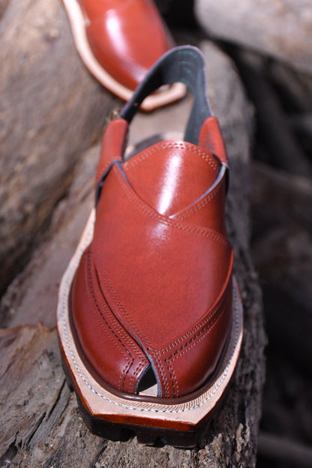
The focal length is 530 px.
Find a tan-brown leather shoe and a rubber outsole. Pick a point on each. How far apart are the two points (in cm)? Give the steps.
Tan-brown leather shoe: pixel (156, 277), depth ≈ 31.0 cm
Rubber outsole: pixel (142, 412), depth ≈ 28.5 cm
Gap across the image ≈ 7.1 cm
Depth gap = 31.0 - 28.5 = 2.5 cm
Distance = sqrt(gap across the image^2 + depth gap^2) = sqrt(7.1^2 + 2.5^2) = 7.5 cm
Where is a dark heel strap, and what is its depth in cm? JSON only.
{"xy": [172, 73], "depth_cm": 41.2}
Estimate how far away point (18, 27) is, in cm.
46.8
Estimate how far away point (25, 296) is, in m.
0.398
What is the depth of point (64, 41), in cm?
48.5
